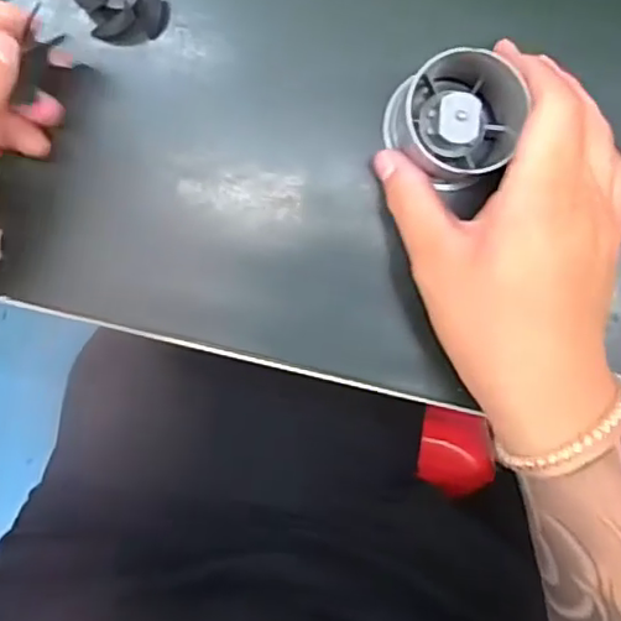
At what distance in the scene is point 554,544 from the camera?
1.032 feet

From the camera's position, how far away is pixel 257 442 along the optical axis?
49.2 cm

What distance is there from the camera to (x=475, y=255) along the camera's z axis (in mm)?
289

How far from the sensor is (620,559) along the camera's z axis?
29.9 cm

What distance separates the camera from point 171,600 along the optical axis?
41.0 centimetres

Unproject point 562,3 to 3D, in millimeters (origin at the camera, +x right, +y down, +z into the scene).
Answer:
(137, -167, 374)

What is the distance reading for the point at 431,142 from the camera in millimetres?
320

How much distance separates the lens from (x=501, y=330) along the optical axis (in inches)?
11.39

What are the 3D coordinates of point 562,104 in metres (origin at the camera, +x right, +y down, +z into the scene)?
(0.098, -0.080, 0.271)

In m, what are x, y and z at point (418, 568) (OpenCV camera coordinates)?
(0.065, 0.146, 0.444)

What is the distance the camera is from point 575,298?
28.7 cm

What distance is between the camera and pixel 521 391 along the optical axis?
0.291 metres
